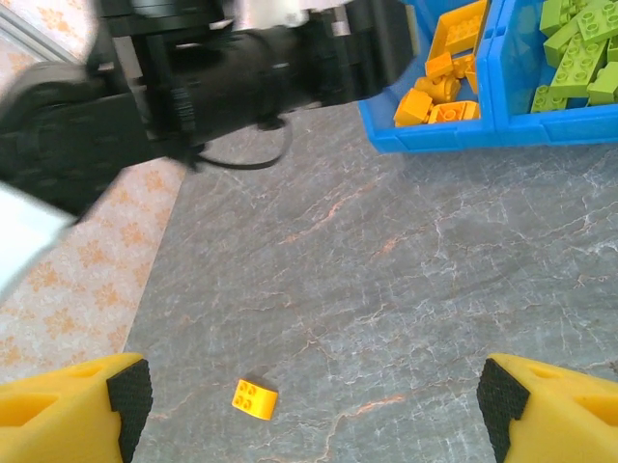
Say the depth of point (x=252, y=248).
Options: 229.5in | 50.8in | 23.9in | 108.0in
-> 23.9in
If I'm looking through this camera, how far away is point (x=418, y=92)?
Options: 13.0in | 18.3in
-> 18.3in
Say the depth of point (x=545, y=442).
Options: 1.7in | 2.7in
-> 2.7in
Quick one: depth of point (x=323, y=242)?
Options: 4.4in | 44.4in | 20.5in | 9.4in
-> 20.5in
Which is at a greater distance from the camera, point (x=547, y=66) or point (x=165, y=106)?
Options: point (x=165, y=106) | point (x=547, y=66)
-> point (x=547, y=66)
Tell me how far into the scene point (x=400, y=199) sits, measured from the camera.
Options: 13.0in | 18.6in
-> 18.6in
